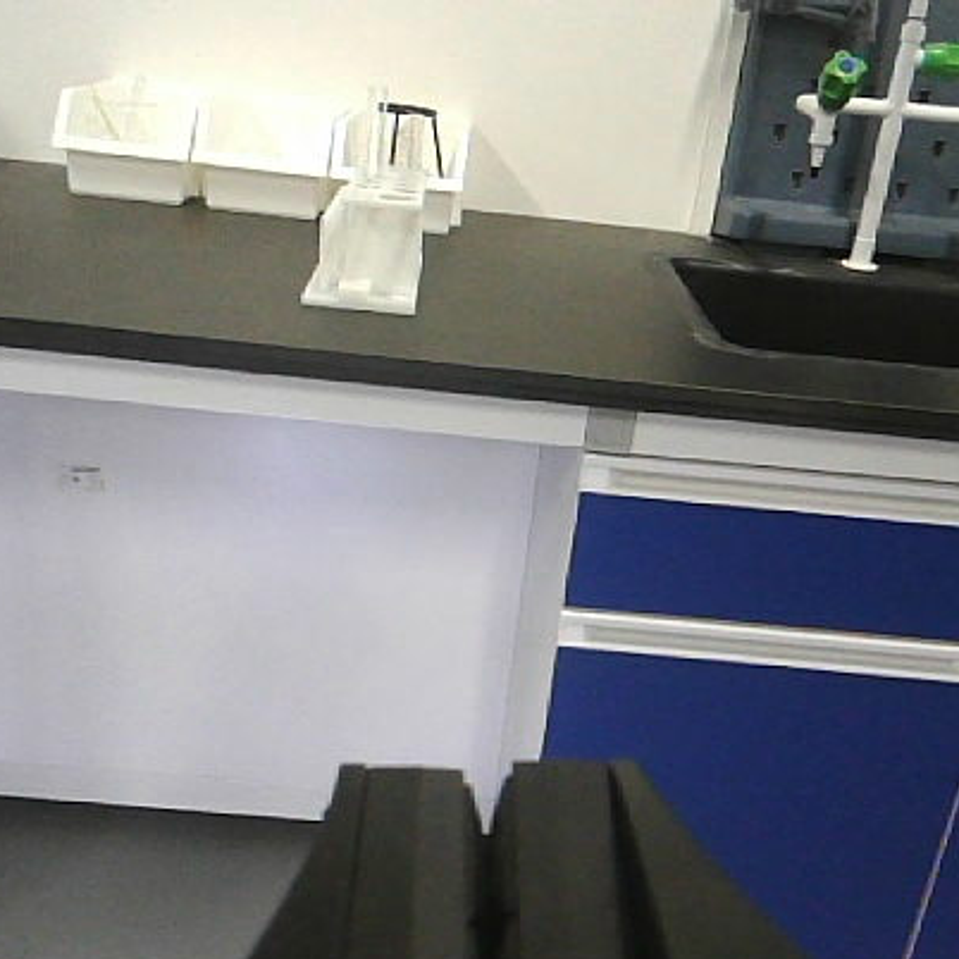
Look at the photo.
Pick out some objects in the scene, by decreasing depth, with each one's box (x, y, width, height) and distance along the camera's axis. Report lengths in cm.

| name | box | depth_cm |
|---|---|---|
| white plastic bin | [193, 98, 141, 121] | 156.1 |
| white plastic bin | [52, 76, 148, 129] | 143.1 |
| white plastic bin | [332, 110, 138, 124] | 138.7 |
| white plastic stand | [301, 172, 124, 143] | 104.3 |

